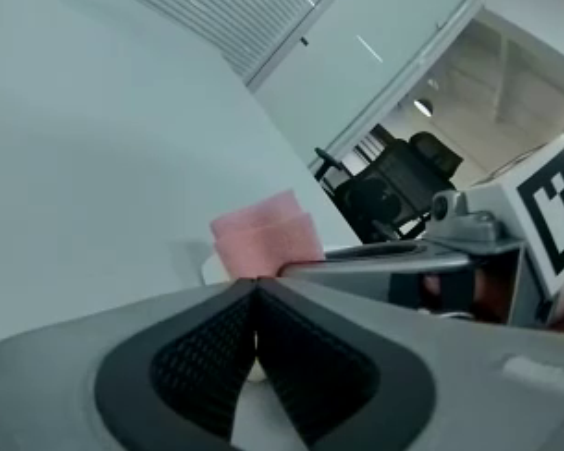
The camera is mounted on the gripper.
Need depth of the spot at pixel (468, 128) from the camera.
about 4587 millimetres
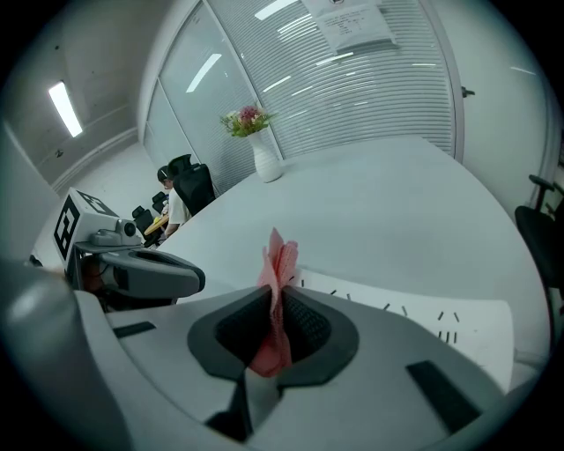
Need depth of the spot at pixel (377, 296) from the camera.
about 82 millimetres
